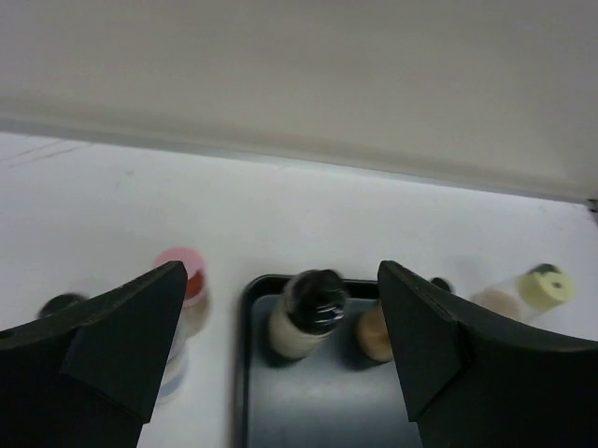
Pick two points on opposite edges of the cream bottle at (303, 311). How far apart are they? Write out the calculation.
True size ≈ 5.9 cm
Edge pixels: (280, 294), (333, 332)
Size in pixels = √((333 - 280)² + (332 - 294)²) = 65 px
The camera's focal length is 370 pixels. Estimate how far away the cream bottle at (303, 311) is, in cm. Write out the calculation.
Depth = focal length · true size / size in pixels = 370 · 5.9 / 65 = 33.6 cm
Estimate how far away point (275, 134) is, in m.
0.544
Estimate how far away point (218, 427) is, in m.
0.353
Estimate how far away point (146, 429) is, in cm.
33.9
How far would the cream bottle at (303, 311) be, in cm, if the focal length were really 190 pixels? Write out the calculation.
Depth = focal length · true size / size in pixels = 190 · 5.9 / 65 = 17.2 cm
